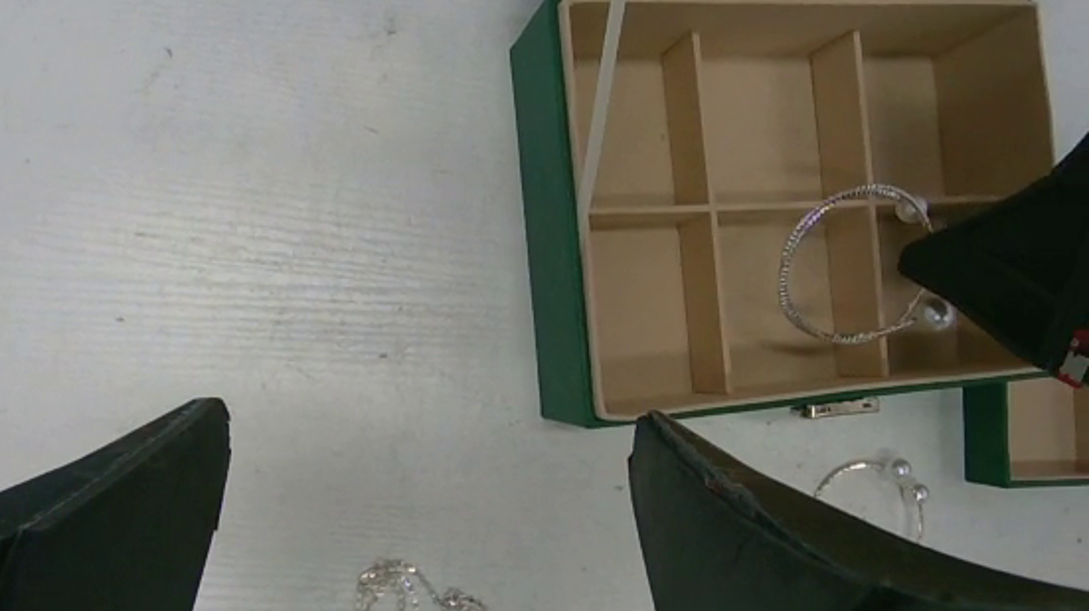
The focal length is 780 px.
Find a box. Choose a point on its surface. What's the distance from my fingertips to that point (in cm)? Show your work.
Where the fingertips would meet: pixel (426, 424), depth ≈ 14.9 cm
Box: pixel (833, 28), depth ≈ 34.7 cm
Forward = object depth - fingertip depth = 34.7 - 14.9 = 19.8 cm
Right of the fingertips ≈ 17.7 cm
Down from the fingertips ≈ -15.5 cm
Distance = √(forward² + right² + down²) = √(19.8² + 17.7² + (-15.5)²) = 30.8 cm
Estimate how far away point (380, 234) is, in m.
0.341
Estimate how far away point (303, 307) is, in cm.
33.4
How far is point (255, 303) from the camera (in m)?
0.330
